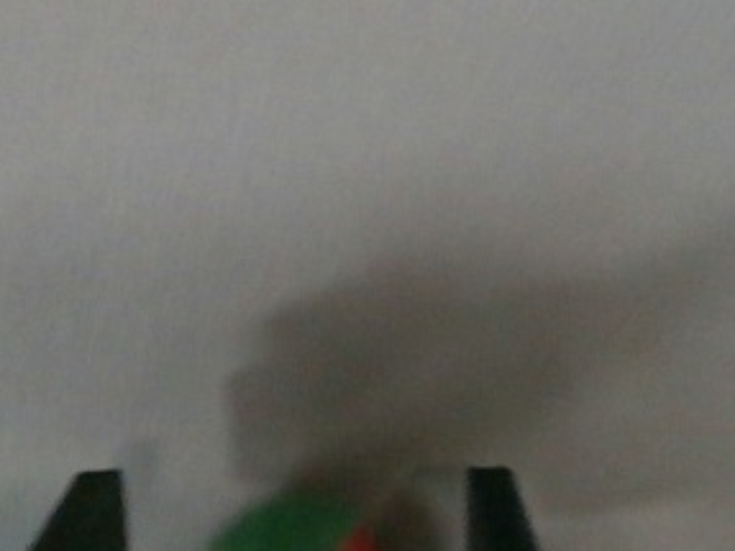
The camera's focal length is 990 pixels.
**Question:** What's the range from the camera to the spot at pixel (408,206) in centimeters?
**Answer:** 16.5

**Question:** From the camera's viewpoint, is the spot at pixel (24,465) closer in than the spot at pixel (469,11)?
**Answer:** nope

**Question:** Estimate how far from the lens the spot at pixel (551,421) is. In centimeters, please.
**Answer:** 16.8

**Question:** How much distance separates the camera from the spot at pixel (544,126) in centimeters?
**Answer:** 15.7

**Question:** Tell me the distance from the camera to the spot at pixel (459,308). In centimeters, please.
**Answer:** 16.8

**Question:** Need depth of the spot at pixel (418,175) from the camera. In centimeters, please.
**Answer:** 16.3

**Question:** How far is the spot at pixel (544,126) located from the spot at pixel (418,175) in centimeters?
**Answer:** 2.2

